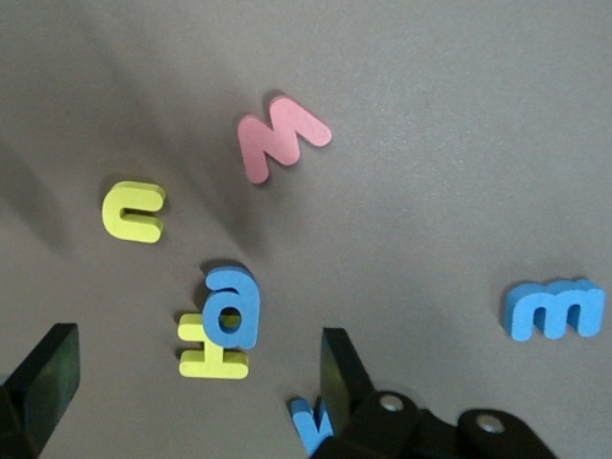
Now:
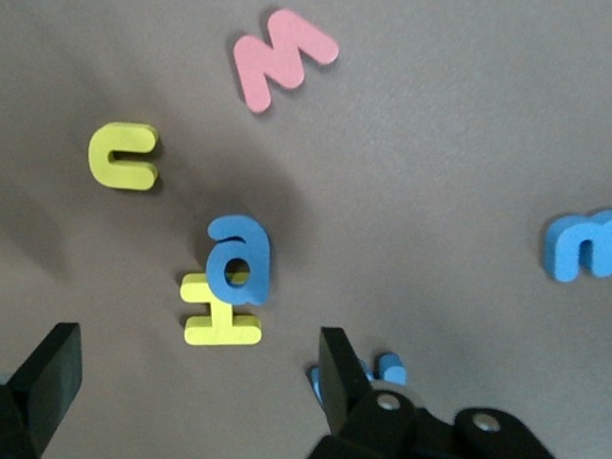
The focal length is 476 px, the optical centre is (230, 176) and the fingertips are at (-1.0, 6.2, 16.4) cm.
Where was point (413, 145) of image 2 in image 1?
[393, 215]
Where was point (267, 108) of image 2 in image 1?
[265, 180]
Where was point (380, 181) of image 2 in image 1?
[361, 245]
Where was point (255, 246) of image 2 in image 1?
[247, 298]
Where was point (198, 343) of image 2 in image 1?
[191, 375]
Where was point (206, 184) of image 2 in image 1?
[206, 238]
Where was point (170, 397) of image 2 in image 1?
[163, 418]
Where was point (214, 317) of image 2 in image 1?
[207, 354]
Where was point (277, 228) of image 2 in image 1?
[267, 281]
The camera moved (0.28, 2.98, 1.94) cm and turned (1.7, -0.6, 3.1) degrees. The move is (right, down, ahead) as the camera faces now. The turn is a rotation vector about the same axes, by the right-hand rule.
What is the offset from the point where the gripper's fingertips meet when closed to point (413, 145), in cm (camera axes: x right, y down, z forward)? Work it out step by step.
Same point in image 1: (393, 215)
Lens distortion: small
With the camera's turn undone = (393, 215) rotated by (-1.7, 0.6, -3.1) degrees = (401, 220)
Shift in y = 220 - 145 = 75 px
Pixels from centre = 220 - 176 = 44 px
Depth = (focal length · move down - pixels from centre · move ahead) / shift = (476 · 2.98 - 44 · 1.94) / 75 = (1418.48 - 85.36) / 75 = 1333.12 / 75 = 17.8 cm
Right of the camera = (x - centre x) · depth / focal length = (413 - 230) · 17.8 / 476 = 6.8 cm
Down from the camera = (y - centre y) · depth / focal length = (145 - 176) · 17.8 / 476 = -1.2 cm
From the fingertips = (right, down, depth) - fingertips = (6.8, -1.2, 17.8) - (-1.0, 6.2, 16.4) = (7.8, -7.4, 1.4) cm
Between the fingers? no
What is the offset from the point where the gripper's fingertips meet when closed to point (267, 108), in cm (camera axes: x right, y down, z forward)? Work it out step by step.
Same point in image 1: (265, 180)
Lens distortion: small
With the camera's turn undone = (265, 180) rotated by (-1.7, 0.6, -3.1) degrees = (271, 192)
Shift in y = 192 - 108 = 84 px
Pixels from centre = 192 - 176 = 16 px
Depth = (focal length · move down - pixels from centre · move ahead) / shift = (476 · 2.98 - 16 · 1.94) / 84 = (1418.48 - 31.04) / 84 = 1387.44 / 84 = 16.5 cm
Right of the camera = (x - centre x) · depth / focal length = (267 - 230) · 16.5 / 476 = 1.3 cm
Down from the camera = (y - centre y) · depth / focal length = (108 - 176) · 16.5 / 476 = -2.4 cm
From the fingertips = (right, down, depth) - fingertips = (1.3, -2.4, 16.5) - (-1.0, 6.2, 16.4) = (2.3, -8.6, 0.1) cm
Between the fingers? no
